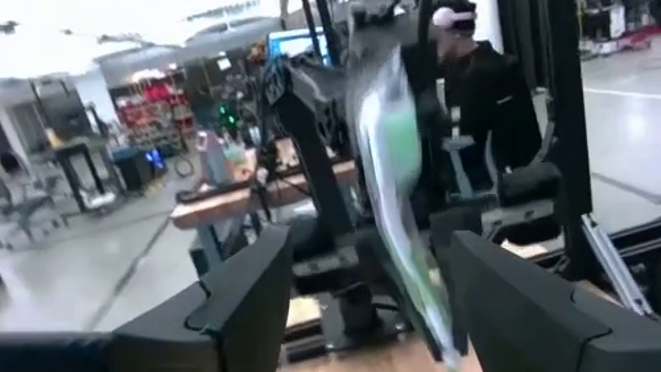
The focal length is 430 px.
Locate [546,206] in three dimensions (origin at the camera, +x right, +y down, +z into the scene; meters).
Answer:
(0.136, 0.013, 0.265)

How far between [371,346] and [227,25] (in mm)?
5257

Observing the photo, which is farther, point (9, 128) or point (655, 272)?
point (9, 128)

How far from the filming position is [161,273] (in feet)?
11.679

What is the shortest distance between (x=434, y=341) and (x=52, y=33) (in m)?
5.992

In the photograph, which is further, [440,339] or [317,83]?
[317,83]

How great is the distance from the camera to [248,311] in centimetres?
6.9

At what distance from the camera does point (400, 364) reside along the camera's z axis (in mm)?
624

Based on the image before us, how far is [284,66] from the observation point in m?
0.561

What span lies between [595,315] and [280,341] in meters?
0.061

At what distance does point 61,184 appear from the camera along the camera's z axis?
5342 millimetres

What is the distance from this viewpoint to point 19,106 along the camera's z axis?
504.5 cm

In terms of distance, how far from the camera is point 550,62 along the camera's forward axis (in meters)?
0.584

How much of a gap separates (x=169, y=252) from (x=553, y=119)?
3.868 metres

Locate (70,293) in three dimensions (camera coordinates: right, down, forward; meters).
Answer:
(-2.199, 0.910, 3.621)

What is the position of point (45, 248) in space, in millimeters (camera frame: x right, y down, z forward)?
(-3348, 737, 5024)

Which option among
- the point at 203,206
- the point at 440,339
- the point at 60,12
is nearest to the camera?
the point at 440,339

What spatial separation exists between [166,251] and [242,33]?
2.852 metres

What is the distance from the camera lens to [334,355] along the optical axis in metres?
0.677

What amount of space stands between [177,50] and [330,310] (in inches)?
204.95

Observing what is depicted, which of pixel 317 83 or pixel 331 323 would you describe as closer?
pixel 317 83

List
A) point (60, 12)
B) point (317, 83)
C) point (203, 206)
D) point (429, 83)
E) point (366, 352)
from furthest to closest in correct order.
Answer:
1. point (60, 12)
2. point (203, 206)
3. point (366, 352)
4. point (317, 83)
5. point (429, 83)

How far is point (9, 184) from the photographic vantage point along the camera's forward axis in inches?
202.39
